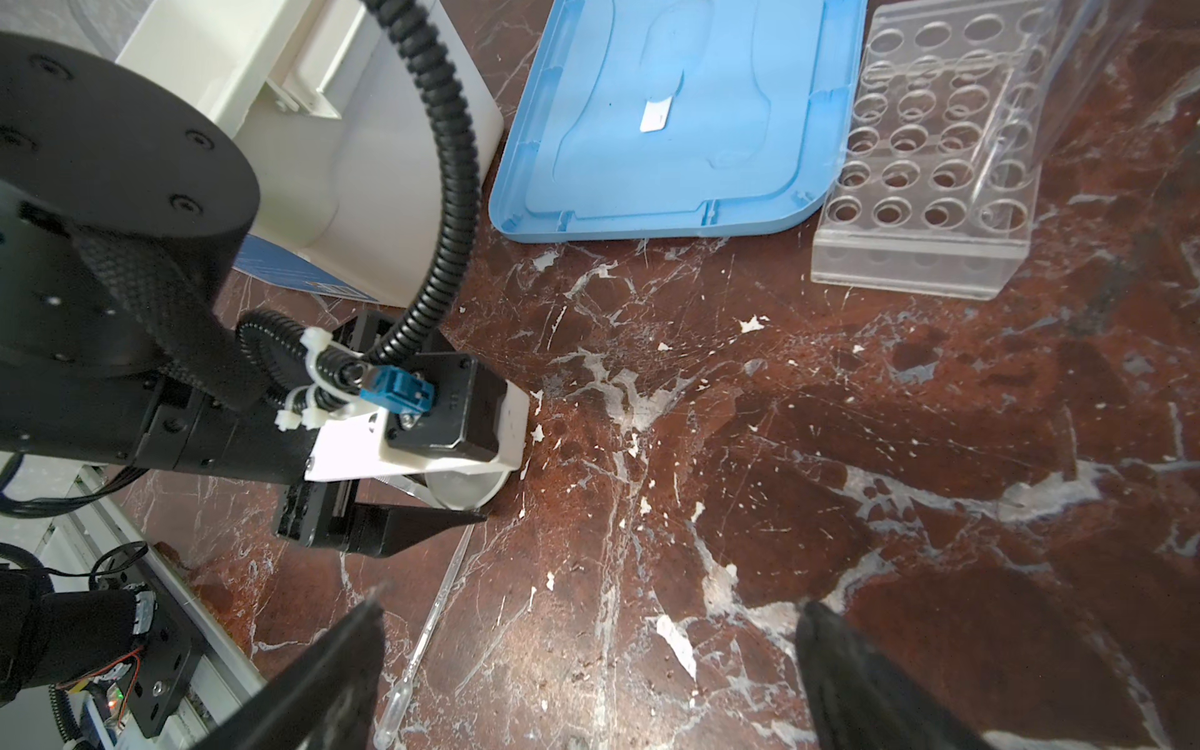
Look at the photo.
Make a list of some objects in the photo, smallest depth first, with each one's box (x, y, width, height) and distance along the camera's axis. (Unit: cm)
- white plastic box: [118, 0, 385, 306]; 24.8 cm
- blue plastic lid: [489, 0, 377, 242]; 31.4 cm

